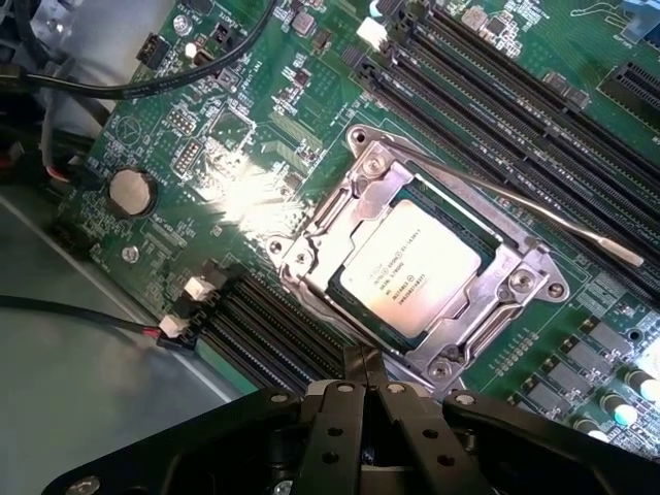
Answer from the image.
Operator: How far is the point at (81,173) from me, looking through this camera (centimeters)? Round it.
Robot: Estimated at 17 cm.
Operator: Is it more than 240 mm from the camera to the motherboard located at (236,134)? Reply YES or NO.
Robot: NO
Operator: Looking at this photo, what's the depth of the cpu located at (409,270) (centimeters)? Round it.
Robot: 15 cm, roughly.
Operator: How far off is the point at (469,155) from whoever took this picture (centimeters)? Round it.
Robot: It's roughly 15 cm from the lens.
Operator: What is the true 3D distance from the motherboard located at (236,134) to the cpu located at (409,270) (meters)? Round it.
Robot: Around 0.09 m, point to point.
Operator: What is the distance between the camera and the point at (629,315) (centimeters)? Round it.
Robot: Somewhere near 15 cm.
